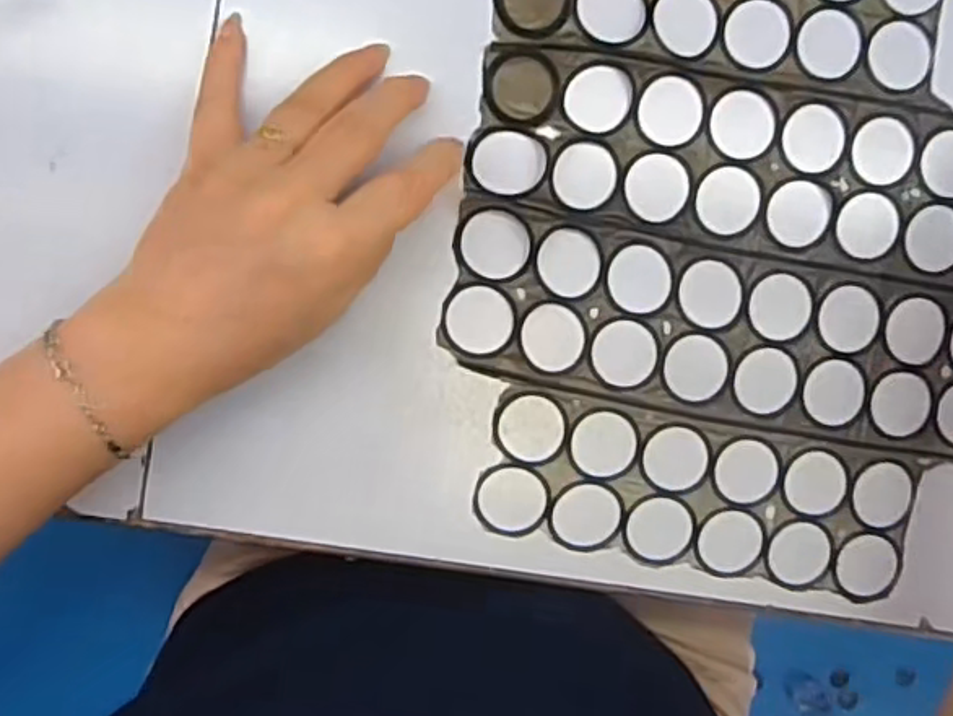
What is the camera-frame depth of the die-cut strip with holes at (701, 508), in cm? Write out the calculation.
Edges: (483, 471), (905, 550)
True size parallel to the image plane ≈ 19.2 cm
Size in the image = √((905 - 483)² + (550 - 471)²) = 429 px
Focal length ≈ 910 px
Distance from the camera = focal length × true size / size in the image = 910 × 19.2 / 429 = 40.7 cm
